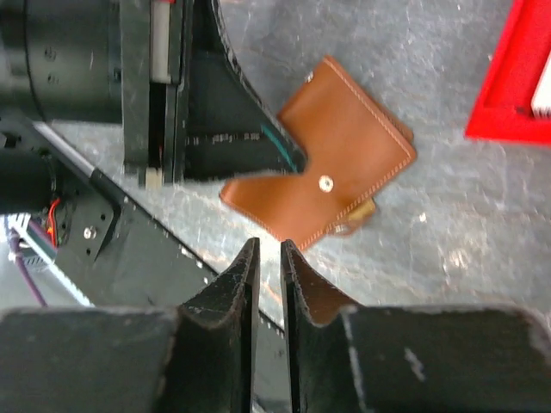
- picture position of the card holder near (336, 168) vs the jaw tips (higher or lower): higher
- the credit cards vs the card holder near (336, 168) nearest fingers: the card holder
